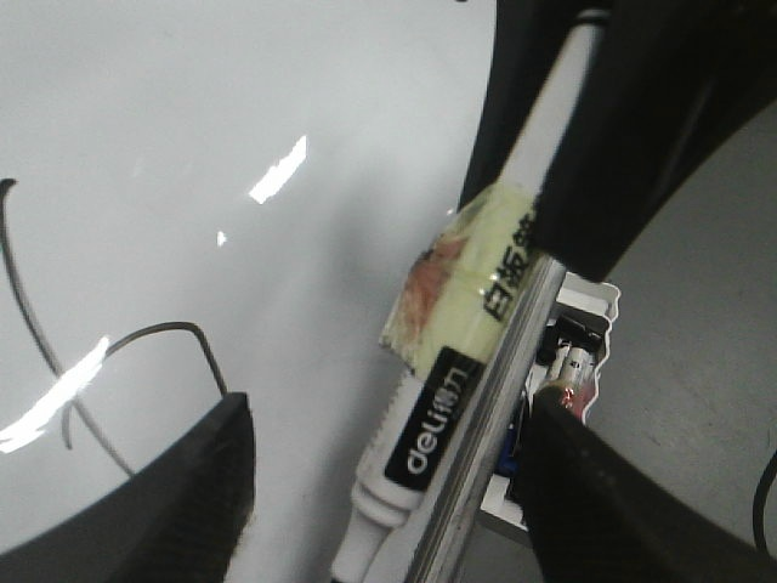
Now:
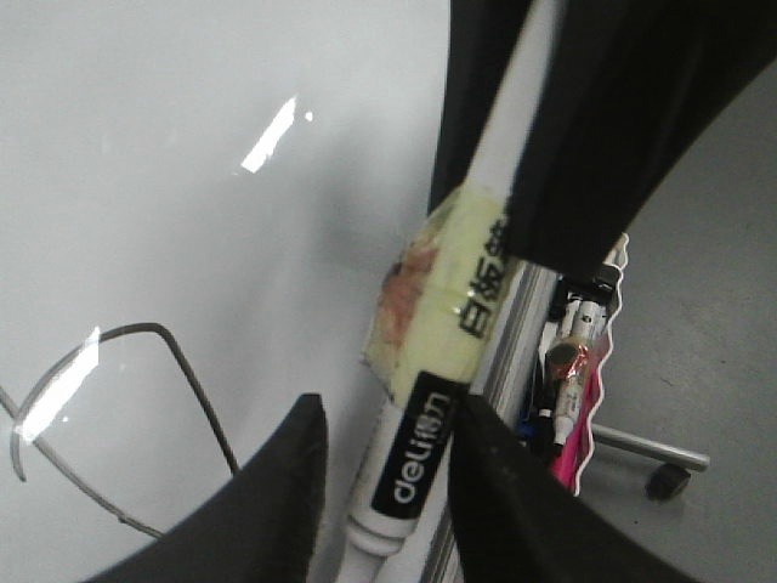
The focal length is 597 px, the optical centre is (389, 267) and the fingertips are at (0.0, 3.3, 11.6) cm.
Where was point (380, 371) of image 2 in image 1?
[402, 348]
